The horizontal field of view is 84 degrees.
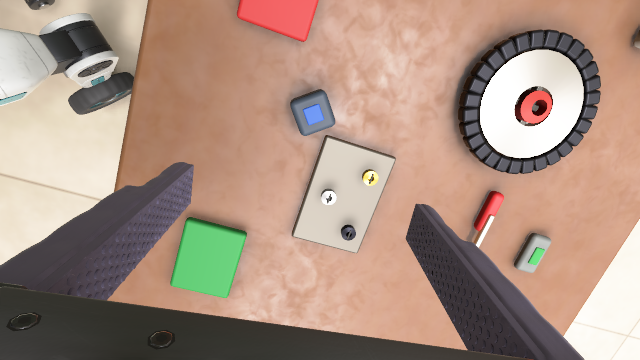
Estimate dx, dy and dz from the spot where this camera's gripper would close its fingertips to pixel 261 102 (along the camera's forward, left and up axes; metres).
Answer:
(0.322, 0.078, 0.129)

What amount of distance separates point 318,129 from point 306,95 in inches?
2.00

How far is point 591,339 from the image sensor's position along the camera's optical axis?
1.814 metres

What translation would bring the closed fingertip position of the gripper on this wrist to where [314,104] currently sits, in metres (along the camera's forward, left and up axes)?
(0.292, -0.001, 0.120)

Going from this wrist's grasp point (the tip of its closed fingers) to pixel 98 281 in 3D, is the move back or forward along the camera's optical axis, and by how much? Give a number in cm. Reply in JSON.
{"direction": "back", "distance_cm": 9.7}

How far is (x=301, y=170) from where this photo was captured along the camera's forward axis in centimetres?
56.9

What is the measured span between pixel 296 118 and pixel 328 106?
1.92 inches

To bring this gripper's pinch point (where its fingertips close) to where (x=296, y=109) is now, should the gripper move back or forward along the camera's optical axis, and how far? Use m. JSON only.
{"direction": "forward", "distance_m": 0.293}

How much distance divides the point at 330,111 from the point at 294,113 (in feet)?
0.169

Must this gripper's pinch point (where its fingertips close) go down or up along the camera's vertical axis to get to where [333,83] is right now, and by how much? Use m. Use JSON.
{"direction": "up", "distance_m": 0.158}

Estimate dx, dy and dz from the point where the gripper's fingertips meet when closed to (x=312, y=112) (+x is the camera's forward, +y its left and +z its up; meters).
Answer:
(0.291, 0.001, 0.109)

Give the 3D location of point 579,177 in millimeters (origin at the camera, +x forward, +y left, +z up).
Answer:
(613, -449, 4)

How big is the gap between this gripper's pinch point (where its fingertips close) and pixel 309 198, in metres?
0.363

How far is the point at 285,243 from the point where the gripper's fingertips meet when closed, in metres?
0.414

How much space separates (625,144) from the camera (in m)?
0.600

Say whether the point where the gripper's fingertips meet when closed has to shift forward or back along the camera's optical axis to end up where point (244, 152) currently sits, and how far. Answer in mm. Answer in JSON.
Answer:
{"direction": "forward", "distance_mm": 344}

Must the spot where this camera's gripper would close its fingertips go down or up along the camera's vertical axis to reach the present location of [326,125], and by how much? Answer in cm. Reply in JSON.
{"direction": "up", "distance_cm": 9.2}

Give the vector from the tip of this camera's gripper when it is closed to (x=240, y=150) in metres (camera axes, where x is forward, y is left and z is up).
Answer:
(0.343, 0.114, 0.059)

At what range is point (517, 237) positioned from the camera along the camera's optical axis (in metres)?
0.642

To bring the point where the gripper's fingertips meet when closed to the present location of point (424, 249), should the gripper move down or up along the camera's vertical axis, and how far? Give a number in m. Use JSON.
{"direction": "down", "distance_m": 0.023}
